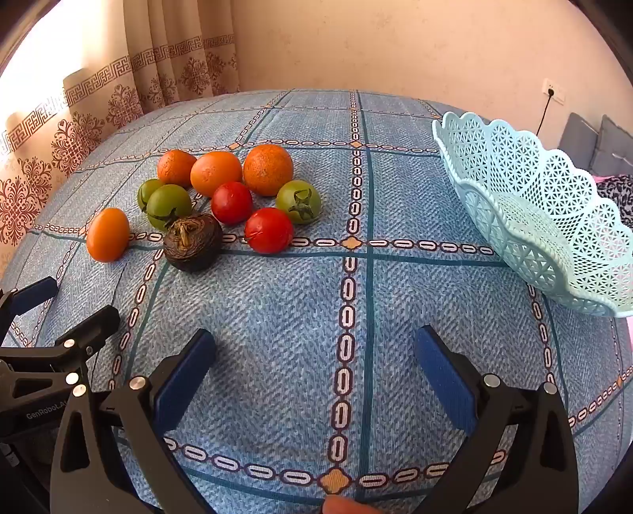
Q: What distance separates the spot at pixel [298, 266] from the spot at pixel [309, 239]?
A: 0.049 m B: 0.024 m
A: B
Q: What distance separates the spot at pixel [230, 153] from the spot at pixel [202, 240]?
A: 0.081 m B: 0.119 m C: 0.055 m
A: A
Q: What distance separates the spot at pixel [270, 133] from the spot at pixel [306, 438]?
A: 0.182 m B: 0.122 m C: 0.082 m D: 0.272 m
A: D
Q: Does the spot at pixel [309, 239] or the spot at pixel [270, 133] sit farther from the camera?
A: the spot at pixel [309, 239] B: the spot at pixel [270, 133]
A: B
